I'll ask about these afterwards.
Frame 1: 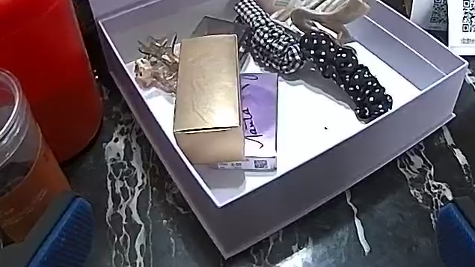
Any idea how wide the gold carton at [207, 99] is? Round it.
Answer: about 5 centimetres
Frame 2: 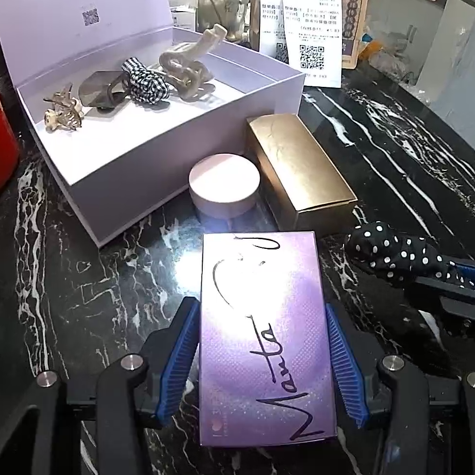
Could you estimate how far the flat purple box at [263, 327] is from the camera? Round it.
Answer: about 11 centimetres
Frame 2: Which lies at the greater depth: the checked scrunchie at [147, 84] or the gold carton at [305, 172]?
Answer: the checked scrunchie
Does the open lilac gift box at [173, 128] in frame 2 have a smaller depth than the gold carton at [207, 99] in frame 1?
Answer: yep
